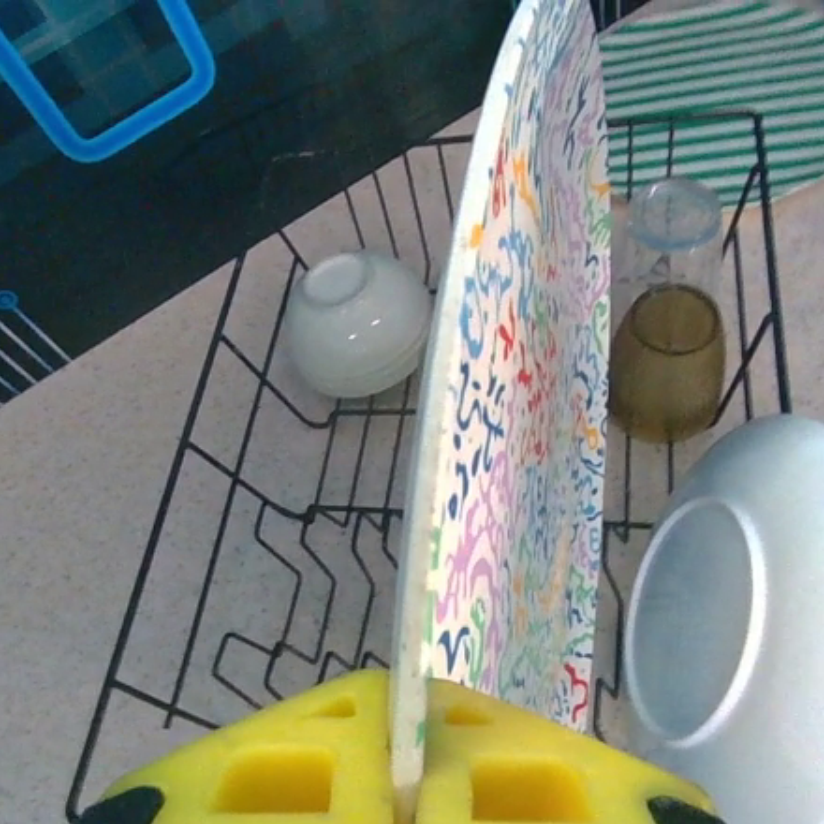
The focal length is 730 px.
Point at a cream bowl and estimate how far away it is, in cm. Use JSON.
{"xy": [358, 317], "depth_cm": 49.3}
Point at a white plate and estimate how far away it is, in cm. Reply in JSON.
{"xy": [761, 650], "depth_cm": 27.1}
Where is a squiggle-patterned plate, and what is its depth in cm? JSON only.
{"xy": [502, 515], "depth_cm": 14.0}
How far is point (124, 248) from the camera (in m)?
0.612
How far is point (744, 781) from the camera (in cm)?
26.9
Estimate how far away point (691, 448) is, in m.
0.473
